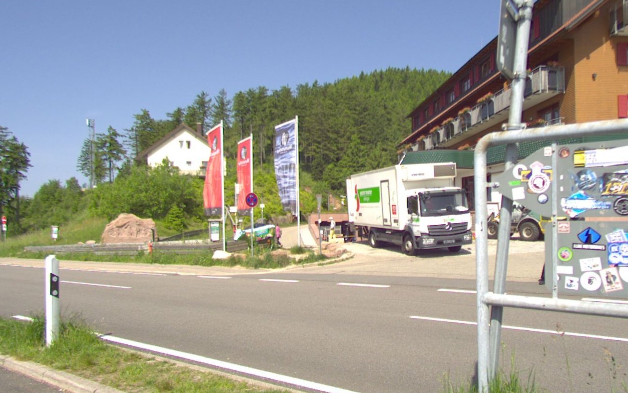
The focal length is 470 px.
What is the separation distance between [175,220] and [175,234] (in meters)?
1.94

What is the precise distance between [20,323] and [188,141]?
59027mm

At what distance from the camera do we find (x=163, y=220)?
44.4 metres

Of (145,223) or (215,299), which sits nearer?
(215,299)

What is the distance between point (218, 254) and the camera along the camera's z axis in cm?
2073

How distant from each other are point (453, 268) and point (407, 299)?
6.36m

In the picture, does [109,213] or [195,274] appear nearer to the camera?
[195,274]

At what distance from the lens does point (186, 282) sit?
15.0m

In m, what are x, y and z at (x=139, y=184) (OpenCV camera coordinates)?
(-15.45, -1.00, 43.54)

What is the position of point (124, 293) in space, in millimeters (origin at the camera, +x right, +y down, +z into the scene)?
(-4679, 2346, 11998)

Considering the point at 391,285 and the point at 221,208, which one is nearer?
the point at 391,285

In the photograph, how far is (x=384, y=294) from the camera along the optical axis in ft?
34.4

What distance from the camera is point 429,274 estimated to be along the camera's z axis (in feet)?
47.1

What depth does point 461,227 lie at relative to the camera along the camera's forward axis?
18058 mm

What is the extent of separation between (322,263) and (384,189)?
4.52 metres

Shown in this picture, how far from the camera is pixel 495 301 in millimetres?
9053

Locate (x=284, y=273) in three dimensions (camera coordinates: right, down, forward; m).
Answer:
(-1.09, 2.78, 17.57)

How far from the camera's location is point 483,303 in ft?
28.7

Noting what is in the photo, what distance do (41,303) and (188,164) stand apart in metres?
55.7

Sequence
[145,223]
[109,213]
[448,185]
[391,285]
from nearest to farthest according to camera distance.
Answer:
1. [391,285]
2. [448,185]
3. [145,223]
4. [109,213]

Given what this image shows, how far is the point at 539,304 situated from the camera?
8.50 m

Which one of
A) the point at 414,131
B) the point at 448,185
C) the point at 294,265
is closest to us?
the point at 294,265

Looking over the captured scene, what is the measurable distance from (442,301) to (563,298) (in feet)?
8.06
